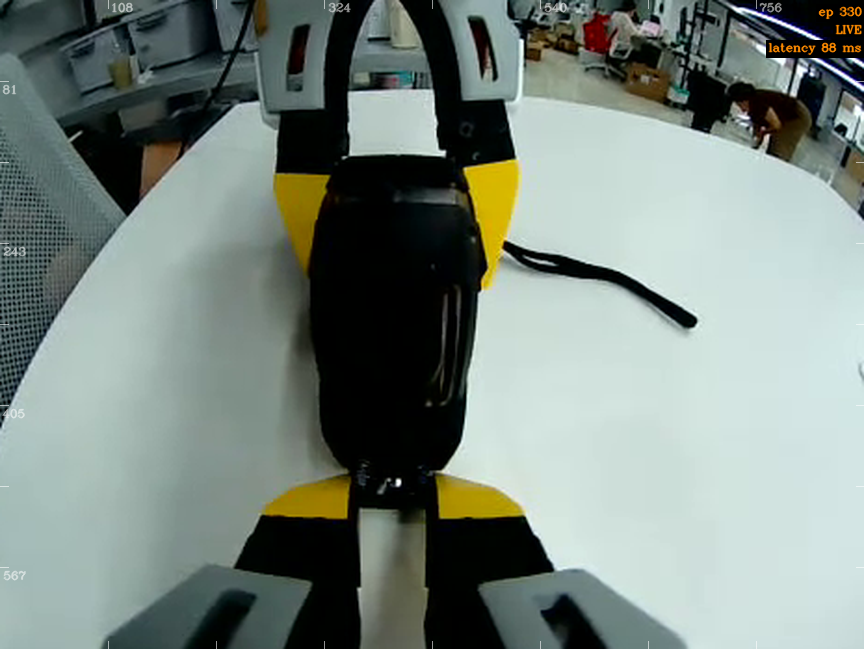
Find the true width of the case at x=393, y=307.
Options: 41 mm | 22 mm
41 mm

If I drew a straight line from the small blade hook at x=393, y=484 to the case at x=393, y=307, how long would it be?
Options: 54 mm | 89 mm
54 mm

